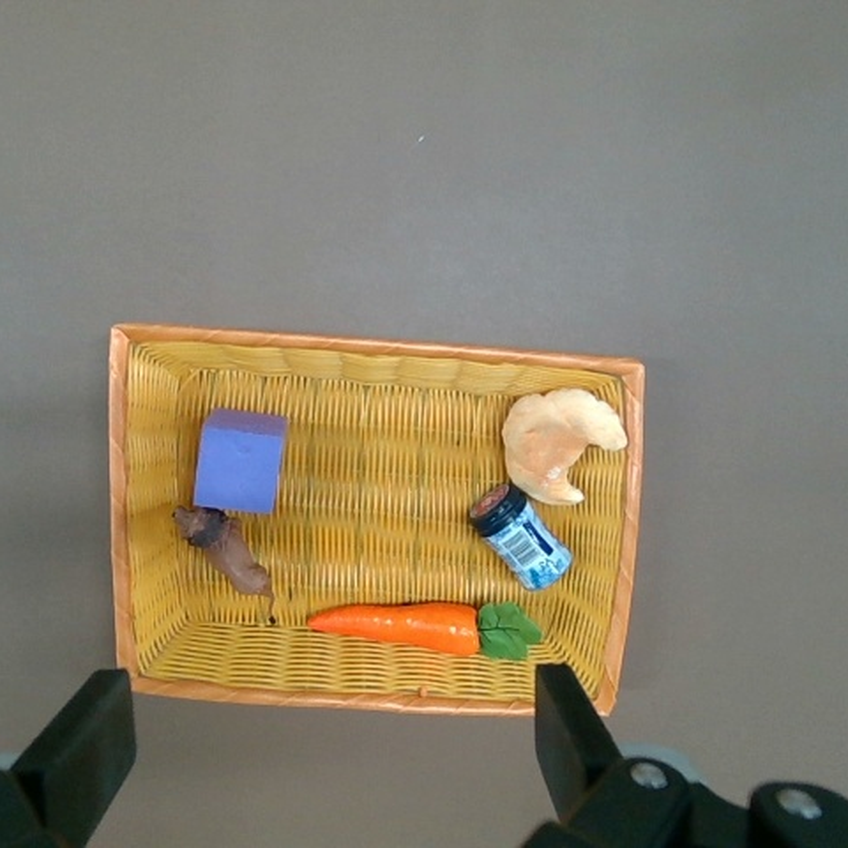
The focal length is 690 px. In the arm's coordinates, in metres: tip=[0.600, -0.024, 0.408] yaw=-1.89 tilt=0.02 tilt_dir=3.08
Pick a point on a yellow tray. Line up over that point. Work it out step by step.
Yellow tray: at (391, 451)
Spot straight below the gripper: (362, 434)
Offset right in the image: about 0.025 m
Offset up in the image: about -0.014 m
Image right, in the arm's axes = (cos(yaw), sin(yaw)) = (cos(-1.89), sin(-1.89)) = (-0.314, -0.949)
Image up, in the arm's axes = (-sin(yaw), cos(yaw)) = (0.949, -0.314)
Move = offset right * image right + offset up * image up = 0.025 * (-0.314, -0.949) + (-0.014) * (0.949, -0.314) = (-0.021, -0.019) m
New position = tip + move = (0.600, -0.024) + (-0.021, -0.019) = (0.579, -0.043) m
Distance to move = sqrt((-0.021)^2 + (-0.019)^2) = 0.028 m
Lined up before moving (within 0.02 m)? 0.028 >= 0.02, so no
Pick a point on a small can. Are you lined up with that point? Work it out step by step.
Small can: at (502, 516)
Spot straight below the gripper: (362, 434)
Offset right in the image: about 0.109 m
Offset up in the image: about -0.060 m
Image right, in the arm's axes = (cos(yaw), sin(yaw)) = (cos(-1.89), sin(-1.89)) = (-0.314, -0.949)
Image up, in the arm's axes = (-sin(yaw), cos(yaw)) = (0.949, -0.314)
Move = offset right * image right + offset up * image up = 0.109 * (-0.314, -0.949) + (-0.060) * (0.949, -0.314) = (-0.091, -0.085) m
New position = tip + move = (0.600, -0.024) + (-0.091, -0.085) = (0.509, -0.109) m
Distance to move = sqrt((-0.091)^2 + (-0.085)^2) = 0.125 m
Lined up (within 0.02 m)? 0.125 >= 0.02, so no
